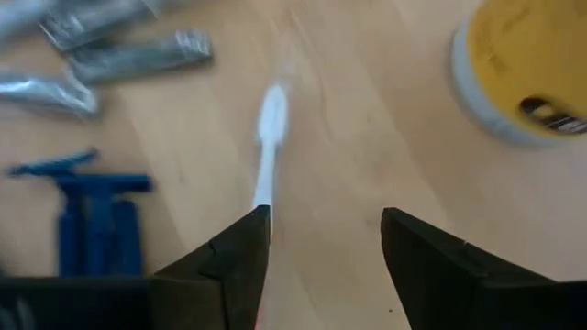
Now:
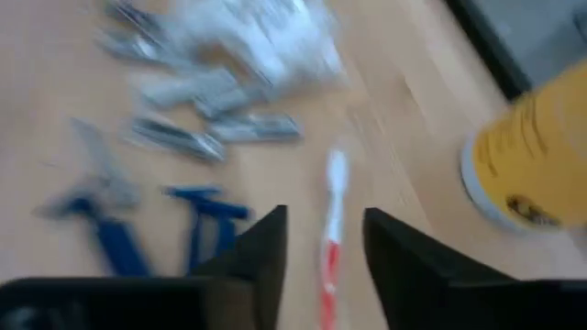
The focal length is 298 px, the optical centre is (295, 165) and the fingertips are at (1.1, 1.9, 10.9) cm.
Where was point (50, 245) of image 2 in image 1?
out of view
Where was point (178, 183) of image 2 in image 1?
[31, 157]
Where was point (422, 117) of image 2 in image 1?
[395, 10]
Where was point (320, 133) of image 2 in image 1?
[243, 51]
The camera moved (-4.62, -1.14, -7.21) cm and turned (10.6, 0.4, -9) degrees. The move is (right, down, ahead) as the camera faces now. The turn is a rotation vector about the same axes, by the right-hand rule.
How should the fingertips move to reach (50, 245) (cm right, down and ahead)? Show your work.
In image 1: out of view, so can't triangulate
Depth by eye ≈ 18.8 cm
Right of the camera ≈ -15.6 cm
Down from the camera ≈ 5.1 cm
Offset = (right, down, depth) − fingertips = (-15.6, 5.1, 18.8) − (1.1, 1.9, 10.9) = (-16.7, 3.2, 7.9) cm
Would the fingertips close on that exact spot? no
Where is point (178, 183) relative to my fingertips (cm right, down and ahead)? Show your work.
In image 1: (31, 157)
Lens distortion: small
With the camera's turn undone = (31, 157) rotated by (-10.6, -0.4, 9) degrees = (28, 170)
Disparity in x = 28 − 178 = -150 px
Pixels from centre = 28 − 295 = -267 px
Depth = (focal length × move right − pixels from centre × move ahead) ÷ disparity = (298 × (-4.62) − (-267) × (-7.21)) ÷ (-150) = (-1376.76 − 1925.07) ÷ (-150) = -3301.83 ÷ (-150) = 22.0 cm
Right of the camera = (x − centre x) × depth ÷ focal length = (178 − 295) × 22.0 ÷ 298 = -8.6 cm
Down from the camera = (y − centre y) × depth ÷ focal length = (183 − 165) × 22.0 ÷ 298 = 1.3 cm
Offset = (right, down, depth) − fingertips = (-8.6, 1.3, 22.0) − (1.1, 1.9, 10.9) = (-9.7, -0.6, 11.1) cm
Would the fingertips close on that exact spot? no
